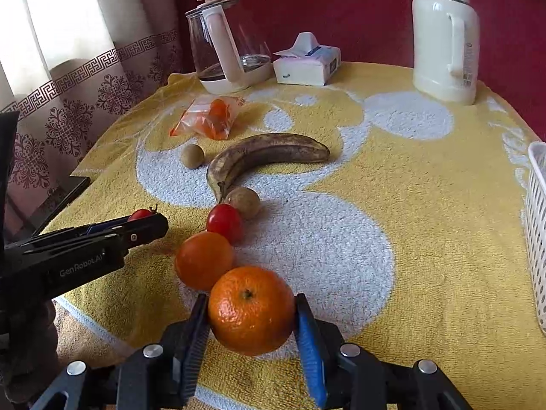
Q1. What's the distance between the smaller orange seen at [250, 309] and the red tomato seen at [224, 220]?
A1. 0.097 metres.

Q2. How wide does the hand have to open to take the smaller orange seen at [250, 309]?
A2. 0.036 metres.

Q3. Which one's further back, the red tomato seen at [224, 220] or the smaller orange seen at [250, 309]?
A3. The red tomato.

